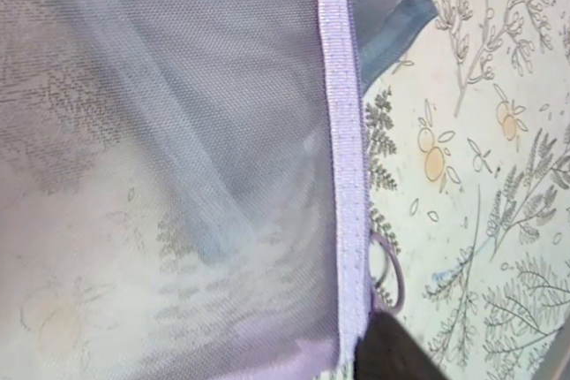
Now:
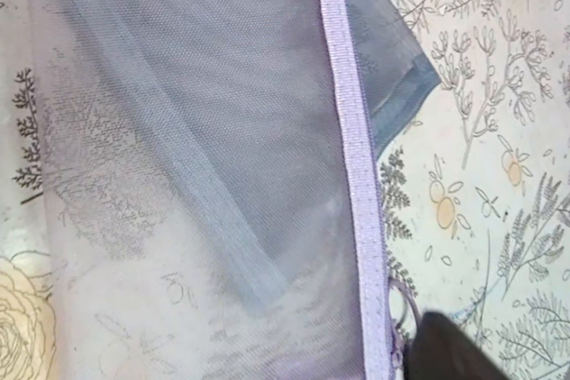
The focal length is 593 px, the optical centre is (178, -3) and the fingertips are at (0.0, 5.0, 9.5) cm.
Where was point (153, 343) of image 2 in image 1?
[90, 292]
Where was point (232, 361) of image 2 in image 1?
[185, 317]
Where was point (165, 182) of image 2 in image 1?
[111, 105]
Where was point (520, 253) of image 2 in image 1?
[511, 212]
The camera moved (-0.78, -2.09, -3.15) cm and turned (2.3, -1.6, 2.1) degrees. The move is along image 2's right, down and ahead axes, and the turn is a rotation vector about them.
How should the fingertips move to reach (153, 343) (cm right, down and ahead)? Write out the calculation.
Same point in image 1: (90, 292)
Lens distortion: small
Without the rotation = (90, 292) rotated by (-2.3, 1.6, -2.1) degrees = (117, 324)
Disparity in x = 117 - 153 = -36 px
Pixels from centre = 117 - 178 = -61 px
Depth = (focal length × move right - pixels from centre × move ahead) / disparity = (593 × (-0.78) - (-61) × (-3.15)) / (-36) = (-462.54 - 192.15) / (-36) = -654.69 / (-36) = 18.2 cm
Right of the camera ≈ -0.7 cm
Down from the camera ≈ 9.9 cm
Offset = (right, down, depth) - fingertips = (-0.7, 9.9, 18.2) - (0.0, 5.0, 9.5) = (-0.7, 4.9, 8.7) cm
Is that point where the fingertips would close? no
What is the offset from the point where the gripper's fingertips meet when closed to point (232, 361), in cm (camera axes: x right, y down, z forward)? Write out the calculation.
Same point in image 1: (185, 317)
Lens distortion: small
Without the rotation = (185, 317) rotated by (-2.3, 1.6, -2.1) degrees = (214, 348)
Disparity in x = 214 - 232 = -18 px
Pixels from centre = 214 - 178 = 36 px
Depth = (focal length × move right - pixels from centre × move ahead) / disparity = (593 × (-0.78) - 36 × (-3.15)) / (-18) = (-462.54 - (-113.4)) / (-18) = -349.14 / (-18) = 19.4 cm
Right of the camera ≈ 1.8 cm
Down from the camera ≈ 11.1 cm
Offset = (right, down, depth) - fingertips = (1.8, 11.1, 19.4) - (0.0, 5.0, 9.5) = (1.8, 6.1, 9.9) cm
Is that point where the fingertips would close? no
